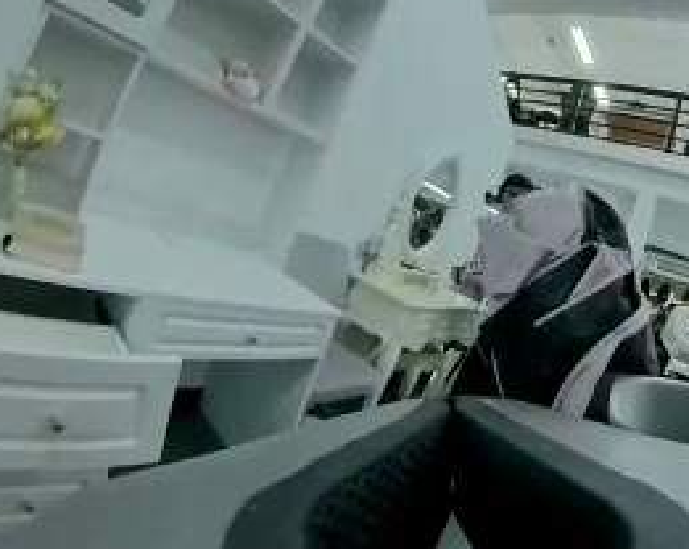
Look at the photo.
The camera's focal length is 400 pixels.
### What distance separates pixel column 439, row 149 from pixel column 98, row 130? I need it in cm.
Roughly 182.3 centimetres in a straight line.

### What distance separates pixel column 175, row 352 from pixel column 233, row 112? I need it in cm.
Roughly 92.5 centimetres in a straight line.

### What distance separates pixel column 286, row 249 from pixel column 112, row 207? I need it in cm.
Roughly 64.8 centimetres in a straight line.

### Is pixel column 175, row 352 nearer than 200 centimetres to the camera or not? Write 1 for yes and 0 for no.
1

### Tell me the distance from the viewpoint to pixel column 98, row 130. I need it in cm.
About 105.2 centimetres from the camera.

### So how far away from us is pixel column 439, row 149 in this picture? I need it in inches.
90.3 inches, roughly.

